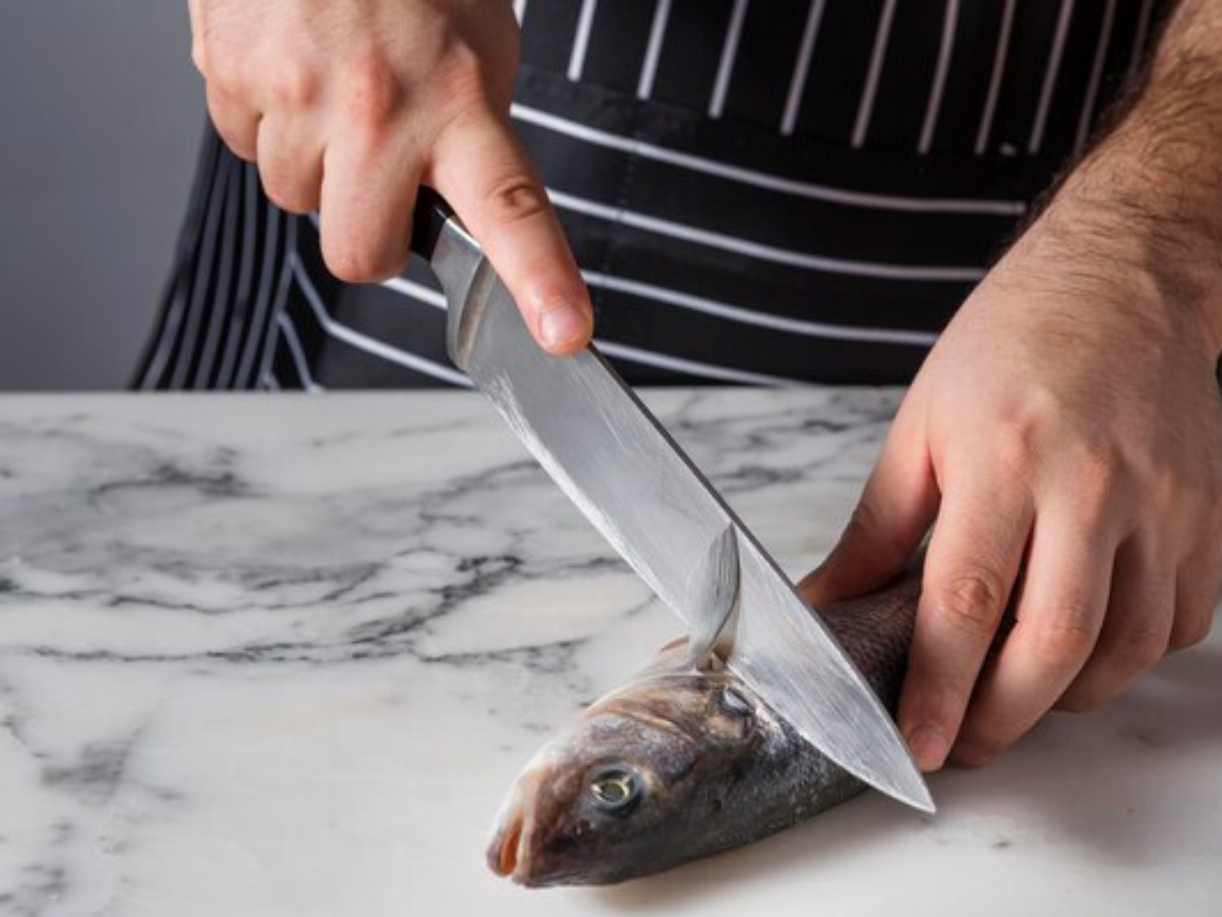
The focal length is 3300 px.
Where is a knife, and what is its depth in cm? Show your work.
Location: (660, 515)
Edge pixels: (412, 230), (926, 810)
Size in the image = √((926 - 412)² + (810 - 230)²) = 775 px
Physical size ≈ 21.0 cm
Distance from the camera = focal length × physical size / size in the image = 3300 × 21.0 / 775 = 89.4 cm
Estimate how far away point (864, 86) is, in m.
1.204
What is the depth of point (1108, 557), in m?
0.898
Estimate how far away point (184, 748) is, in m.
0.909
